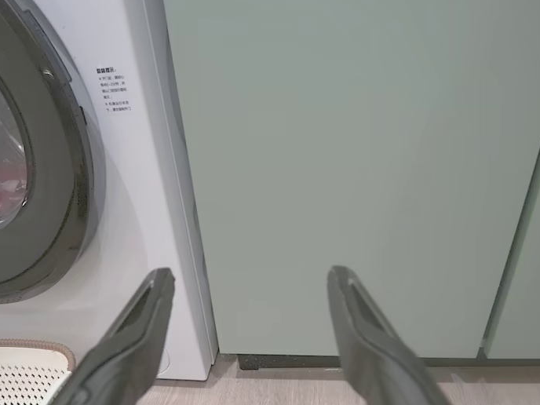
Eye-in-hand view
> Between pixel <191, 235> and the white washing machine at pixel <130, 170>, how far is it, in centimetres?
The actual distance between the white washing machine at pixel <130, 170> and pixel <191, 235> is close to 12.5 centimetres.
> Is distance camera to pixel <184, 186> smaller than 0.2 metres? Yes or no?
No.
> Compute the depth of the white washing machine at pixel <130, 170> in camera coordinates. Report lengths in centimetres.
The camera is separated from the white washing machine at pixel <130, 170> by 49.0 centimetres.
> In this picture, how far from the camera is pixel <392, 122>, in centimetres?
Pixel <392, 122> sits 46.4 centimetres from the camera.
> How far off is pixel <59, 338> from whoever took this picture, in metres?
The camera is separated from pixel <59, 338> by 0.633 metres.
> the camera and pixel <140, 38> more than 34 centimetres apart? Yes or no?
Yes.
